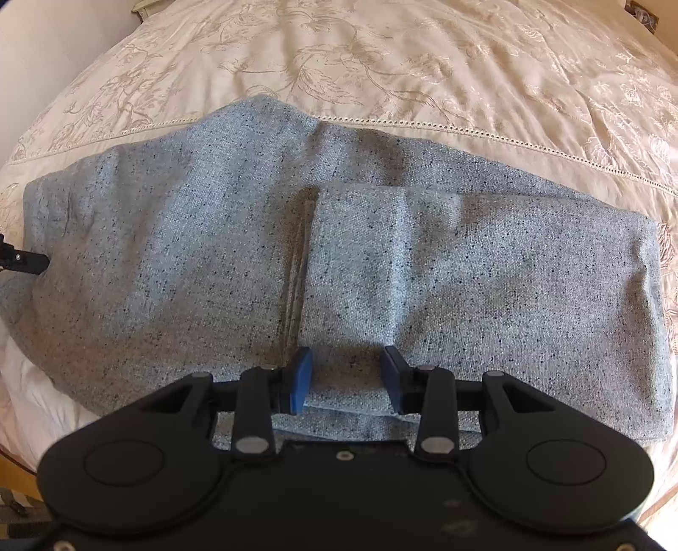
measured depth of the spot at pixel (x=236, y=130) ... 20 centimetres
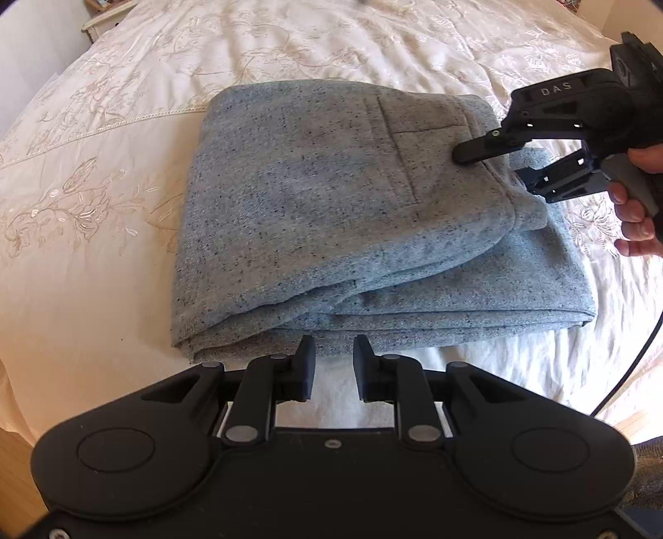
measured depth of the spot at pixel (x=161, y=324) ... 19 centimetres
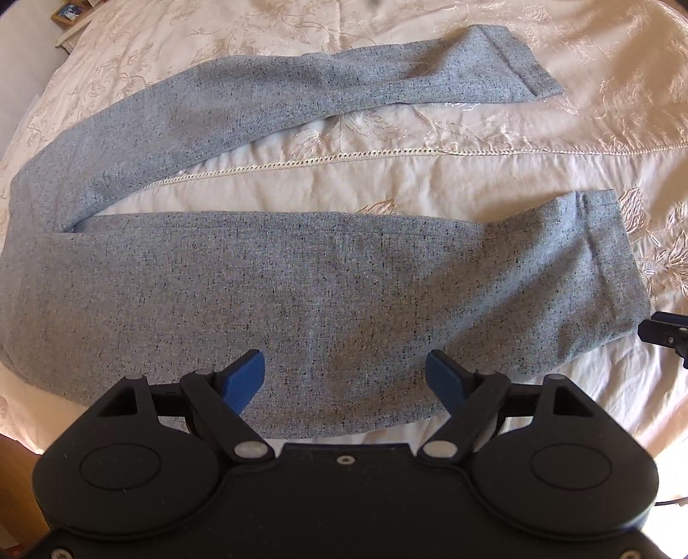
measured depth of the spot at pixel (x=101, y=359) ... 25 centimetres
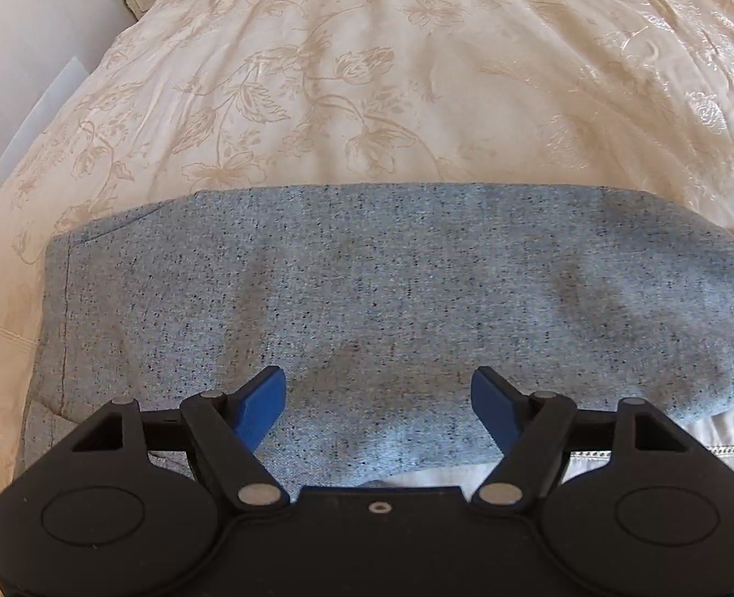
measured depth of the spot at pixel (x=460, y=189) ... 24 centimetres
